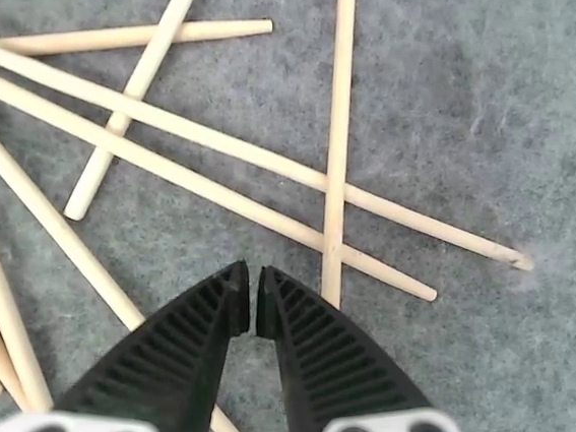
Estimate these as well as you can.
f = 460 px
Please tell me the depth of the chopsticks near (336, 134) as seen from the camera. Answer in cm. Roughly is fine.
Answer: 15 centimetres
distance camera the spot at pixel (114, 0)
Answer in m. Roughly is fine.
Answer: 0.14 metres
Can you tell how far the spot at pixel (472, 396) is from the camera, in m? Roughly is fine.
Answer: 0.16 metres
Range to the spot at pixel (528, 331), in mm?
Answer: 168 millimetres
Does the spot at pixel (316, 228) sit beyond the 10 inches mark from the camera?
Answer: no
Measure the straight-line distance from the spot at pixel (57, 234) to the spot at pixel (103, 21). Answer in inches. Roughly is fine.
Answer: 3 inches
